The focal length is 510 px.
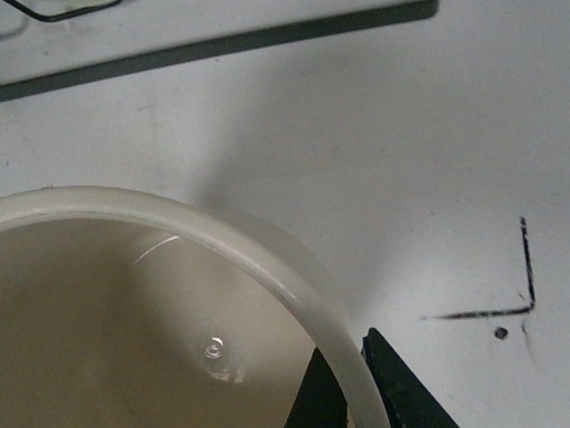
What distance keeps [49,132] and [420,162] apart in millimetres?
175

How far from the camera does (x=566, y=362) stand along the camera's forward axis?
0.611 feet

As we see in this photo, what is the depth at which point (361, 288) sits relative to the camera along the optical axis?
0.206 m

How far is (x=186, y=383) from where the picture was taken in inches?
6.11

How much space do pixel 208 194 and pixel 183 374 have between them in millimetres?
91

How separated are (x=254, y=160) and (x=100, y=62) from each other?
90 millimetres

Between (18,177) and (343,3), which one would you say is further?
(18,177)

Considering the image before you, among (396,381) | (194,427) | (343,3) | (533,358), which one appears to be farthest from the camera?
(343,3)

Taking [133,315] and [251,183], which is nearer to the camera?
[133,315]

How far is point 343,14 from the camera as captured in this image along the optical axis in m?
0.213

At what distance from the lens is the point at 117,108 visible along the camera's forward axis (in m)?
0.240

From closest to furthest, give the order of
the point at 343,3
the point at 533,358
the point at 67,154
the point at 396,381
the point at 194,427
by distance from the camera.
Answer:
the point at 396,381, the point at 194,427, the point at 533,358, the point at 343,3, the point at 67,154

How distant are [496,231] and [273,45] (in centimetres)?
12.1

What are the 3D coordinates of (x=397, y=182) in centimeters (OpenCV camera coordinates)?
(4.6, -1.3, 20.7)

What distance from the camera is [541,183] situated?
0.639 feet

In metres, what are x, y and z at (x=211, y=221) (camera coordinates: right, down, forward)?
(-0.010, 0.001, 0.072)

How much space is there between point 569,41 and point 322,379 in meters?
0.183

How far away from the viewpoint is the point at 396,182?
207mm

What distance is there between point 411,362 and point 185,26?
17.4 centimetres

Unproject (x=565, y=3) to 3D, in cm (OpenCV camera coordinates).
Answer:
(11.0, -8.3, 20.0)

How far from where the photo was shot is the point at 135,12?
237 mm

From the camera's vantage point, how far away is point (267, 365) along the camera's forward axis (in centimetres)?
15.4

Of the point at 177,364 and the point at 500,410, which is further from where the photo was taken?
the point at 500,410
